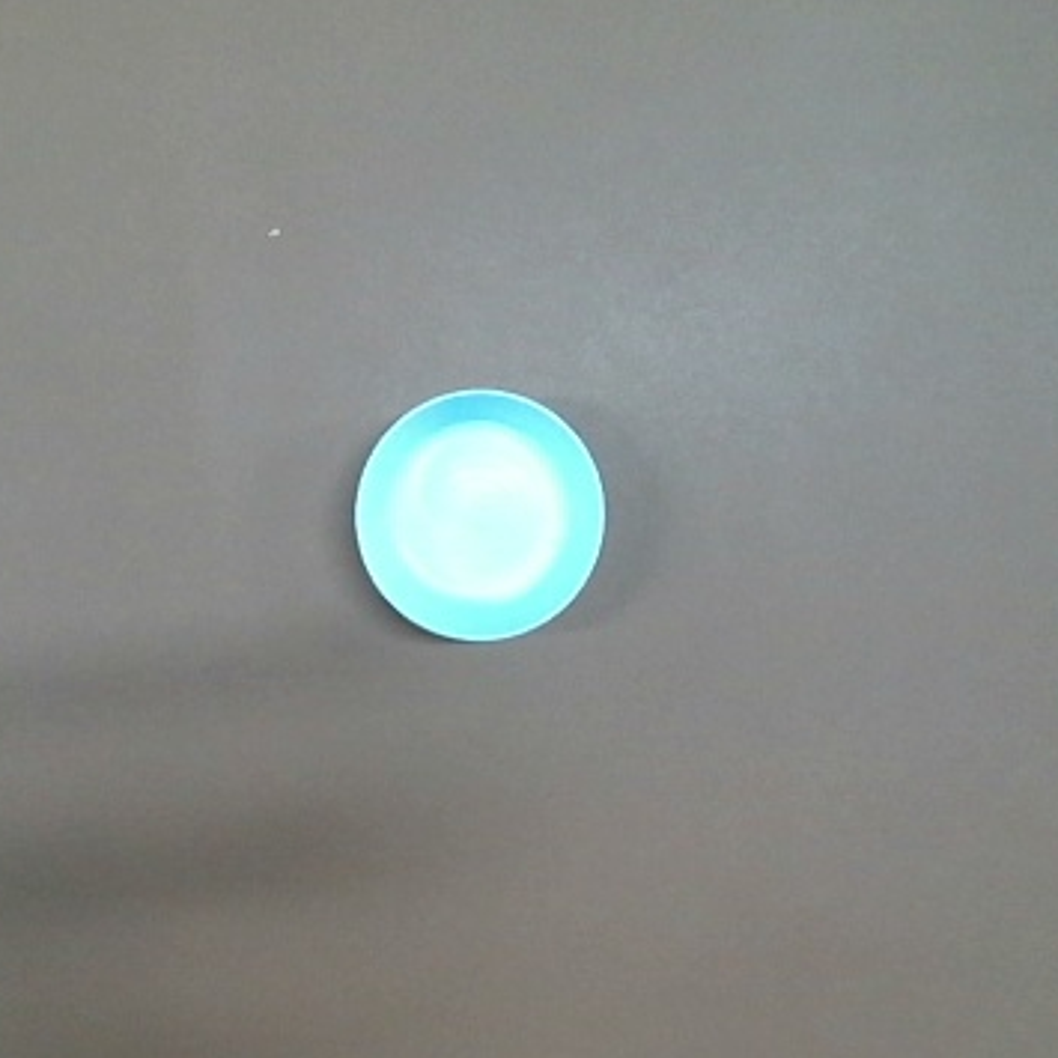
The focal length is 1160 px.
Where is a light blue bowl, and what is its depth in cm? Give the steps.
Pixel: (481, 490)
Endpoints: (479, 391), (479, 639)
Size in the image = 639 − 391 = 248 px
True size ≈ 12.2 cm
Distance = focal length × true size / size in the image = 1160 × 12.2 / 248 = 57.1 cm
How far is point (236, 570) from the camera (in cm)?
60.7
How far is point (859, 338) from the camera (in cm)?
58.2
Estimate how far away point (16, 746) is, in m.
0.62
